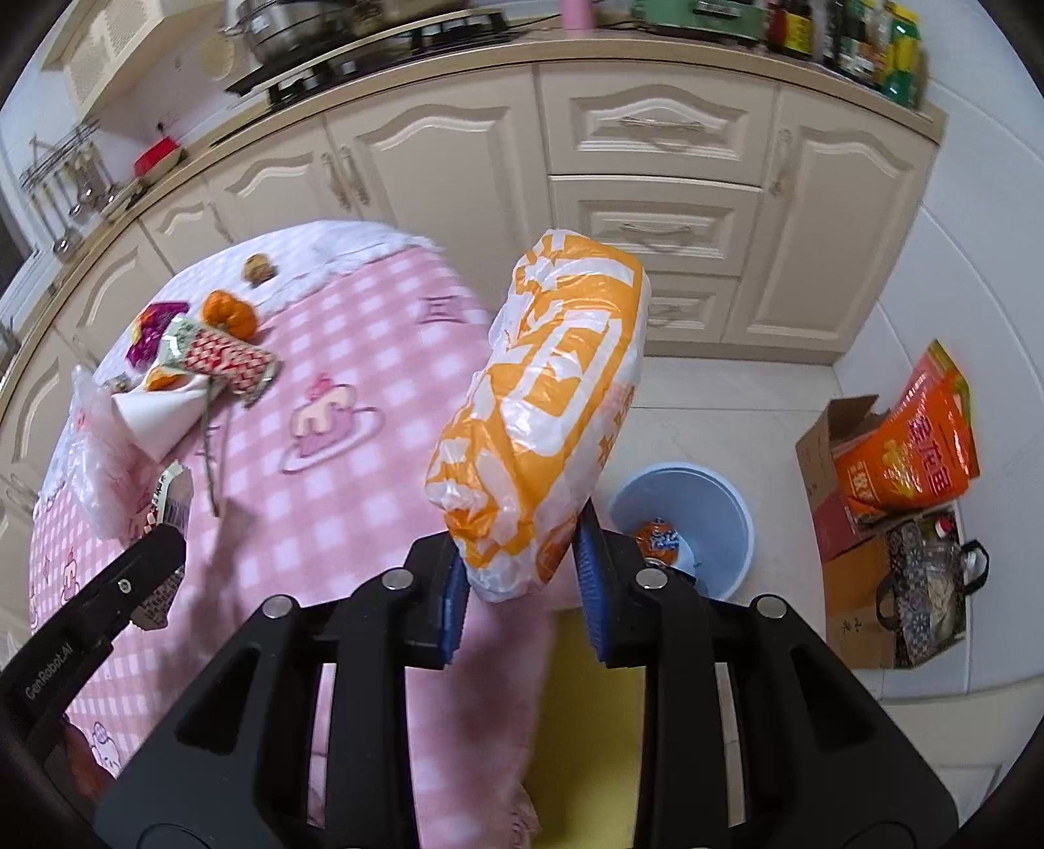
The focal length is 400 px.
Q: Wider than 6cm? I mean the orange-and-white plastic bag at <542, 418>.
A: no
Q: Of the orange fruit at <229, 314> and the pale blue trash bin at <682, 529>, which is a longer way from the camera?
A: The more distant is the pale blue trash bin.
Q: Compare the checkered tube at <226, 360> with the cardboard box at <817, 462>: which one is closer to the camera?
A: The checkered tube is the nearer one.
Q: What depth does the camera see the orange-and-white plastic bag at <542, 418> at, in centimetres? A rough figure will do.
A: It's roughly 9cm from the lens.
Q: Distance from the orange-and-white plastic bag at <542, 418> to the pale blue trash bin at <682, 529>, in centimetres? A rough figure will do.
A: Roughly 78cm.
